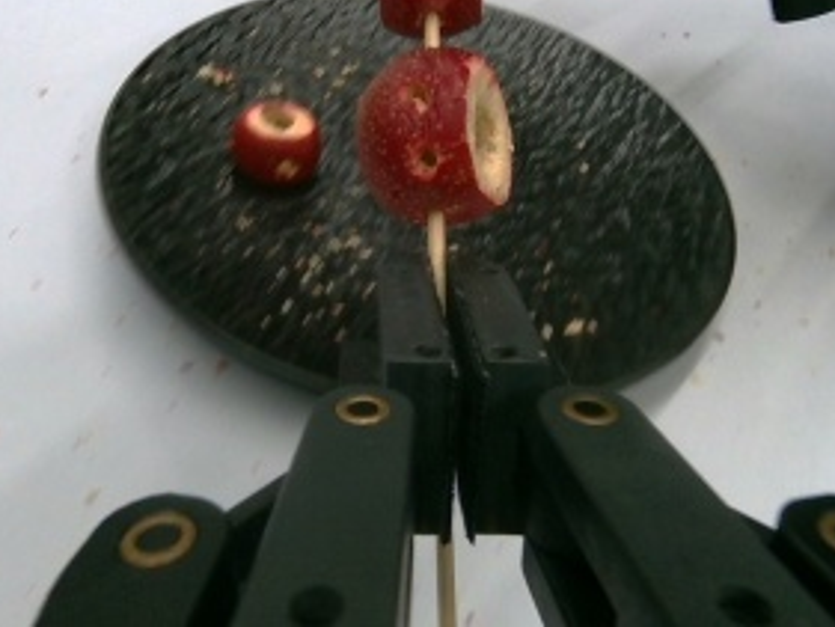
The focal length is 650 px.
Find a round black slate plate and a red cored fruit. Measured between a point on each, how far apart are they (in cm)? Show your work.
Round black slate plate: pixel (610, 239), depth ≈ 21.0 cm
Red cored fruit: pixel (435, 129), depth ≈ 8.2 cm
Difference across the image ≈ 7.1 cm
Depth difference = 21.0 − 8.2 = 12.8 cm
Total distance = √(difference across the image² + depth difference²) = √(7.1² + 12.8²) = 14.6 cm
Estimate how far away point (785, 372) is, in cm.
19.7
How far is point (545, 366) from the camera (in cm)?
7.3
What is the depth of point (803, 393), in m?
0.193
